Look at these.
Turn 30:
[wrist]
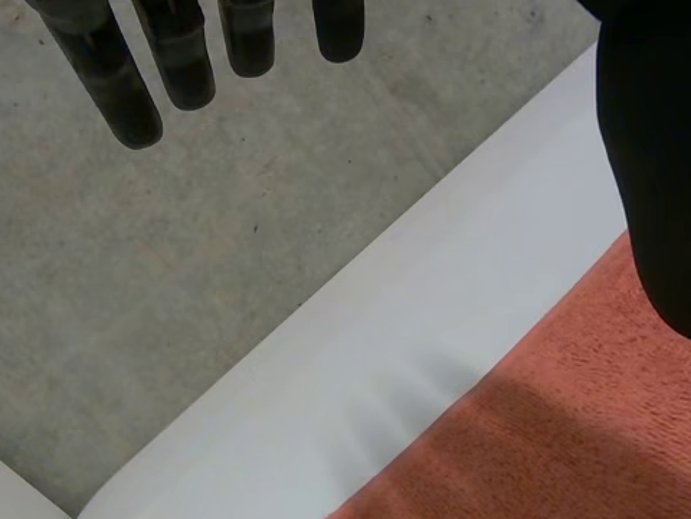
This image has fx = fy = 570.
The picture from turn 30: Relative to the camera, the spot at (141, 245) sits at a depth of 607mm.
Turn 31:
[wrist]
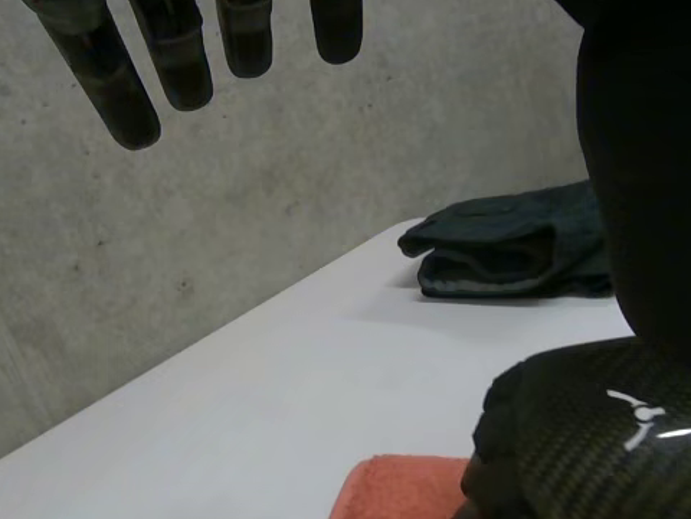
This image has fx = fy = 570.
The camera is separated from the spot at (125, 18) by 683mm.
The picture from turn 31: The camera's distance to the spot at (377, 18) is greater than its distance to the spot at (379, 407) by 512mm.
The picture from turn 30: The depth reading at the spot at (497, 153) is 597mm.
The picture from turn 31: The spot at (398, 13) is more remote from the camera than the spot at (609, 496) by 850mm.
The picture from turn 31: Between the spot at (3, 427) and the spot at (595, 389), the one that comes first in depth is the spot at (595, 389).
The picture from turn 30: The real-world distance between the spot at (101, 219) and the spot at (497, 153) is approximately 421mm.
